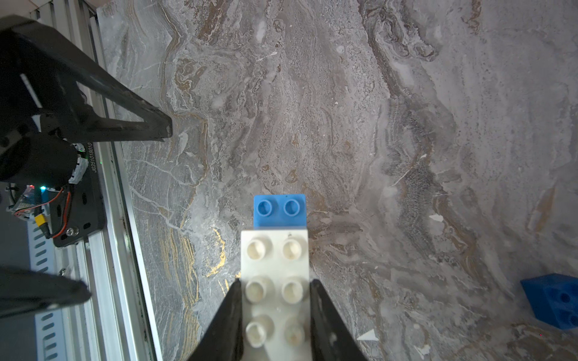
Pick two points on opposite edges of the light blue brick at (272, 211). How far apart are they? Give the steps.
Actual span ≈ 2.9 cm
Edges: (253, 212), (306, 211)
Apparent span = √((306 − 253)² + (212 − 211)²) = 53 px
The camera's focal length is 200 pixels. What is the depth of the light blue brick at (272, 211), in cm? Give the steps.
Depth = focal length × actual span / apparent span = 200 × 2.9 / 53 = 10.9 cm
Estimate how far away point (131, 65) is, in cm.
30.9
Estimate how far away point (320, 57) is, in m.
0.26
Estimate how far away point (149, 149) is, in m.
0.28
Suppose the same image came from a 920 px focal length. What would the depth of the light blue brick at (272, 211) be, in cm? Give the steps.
Depth = focal length × actual span / apparent span = 920 × 2.9 / 53 = 50.3 cm
